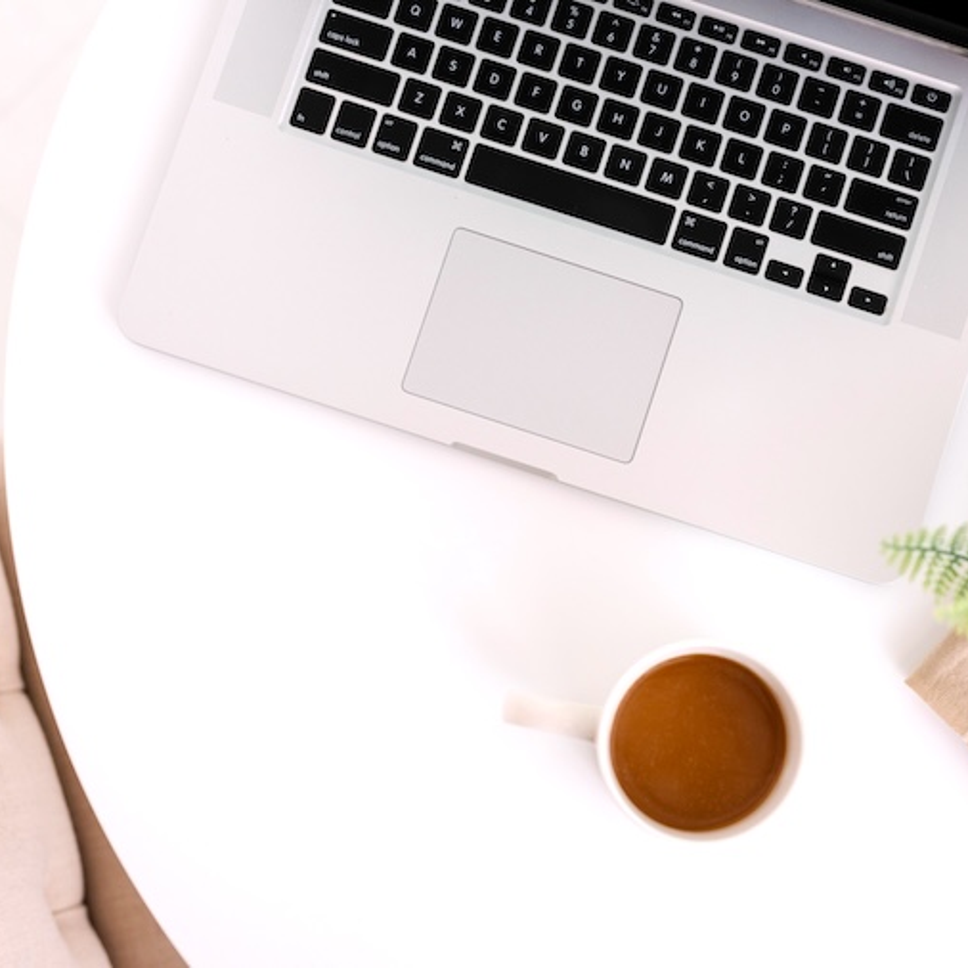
Q1. How far does the camera sit from the mug handle at (x=553, y=716)?
A1. 64.8 cm

Q2. Give me the depth of the white ceramic mug at (x=687, y=739).
A2. 66.3 cm

Q3. Estimate the true distance between the mug handle at (x=553, y=716) and the spacebar key at (x=571, y=194).
A3. 22.8 cm

Q4. Please compute the straight-line distance between the shift key at (x=859, y=240) and the white ceramic mug at (x=687, y=739).
A4. 22.8 cm

Q5. What's the distance to the shift key at (x=859, y=240) from the camera position?
A5. 69.0 cm

Q6. Could you check if the spacebar key at (x=571, y=194) is closer to the camera than 48 cm? (Y/N)
A6. N

Q7. Find the distance between the spot at pixel (x=119, y=289) and the camera.
A7. 71.1 cm

